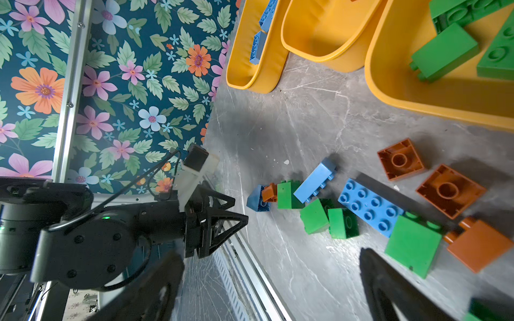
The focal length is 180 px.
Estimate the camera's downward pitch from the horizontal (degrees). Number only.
35
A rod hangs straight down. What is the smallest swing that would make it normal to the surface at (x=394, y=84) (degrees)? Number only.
78
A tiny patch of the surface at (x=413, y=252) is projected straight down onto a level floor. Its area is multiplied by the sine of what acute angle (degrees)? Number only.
87
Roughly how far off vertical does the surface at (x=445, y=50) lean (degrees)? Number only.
87
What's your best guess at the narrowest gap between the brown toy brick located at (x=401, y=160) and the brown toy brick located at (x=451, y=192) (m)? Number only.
0.009
